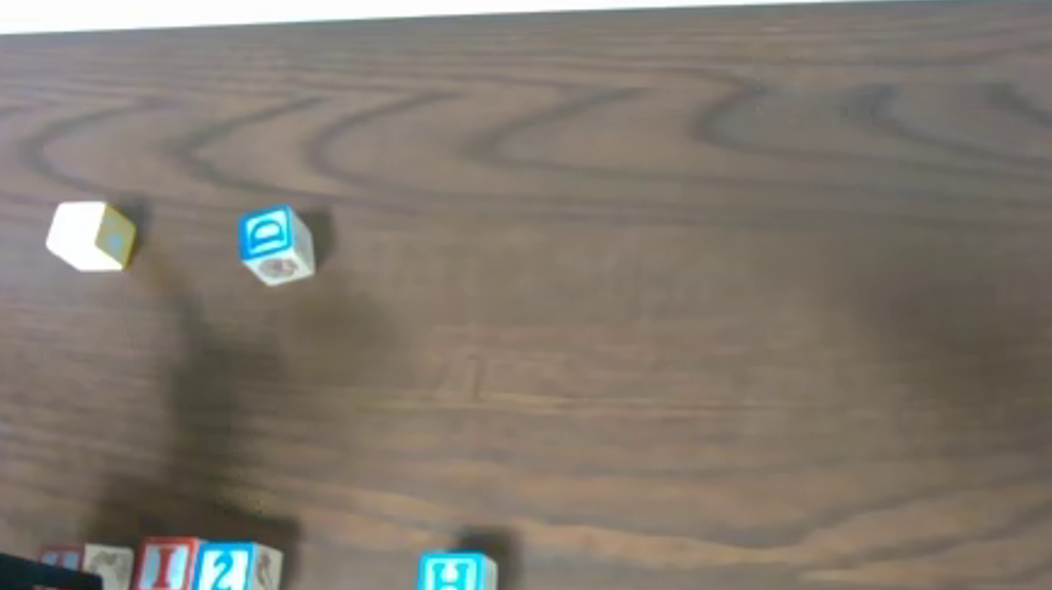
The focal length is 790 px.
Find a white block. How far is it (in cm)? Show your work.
Location: (273, 229)
Opposite edges: (268, 209), (283, 282)
Apparent size = √((283 - 268)² + (282 - 209)²) = 75 px
Physical size ≈ 4.1 cm
Depth = focal length · physical size / apparent size = 790 · 4.1 / 75 = 43.2 cm
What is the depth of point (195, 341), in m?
0.46
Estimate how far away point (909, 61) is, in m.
0.46
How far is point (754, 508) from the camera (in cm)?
38.7
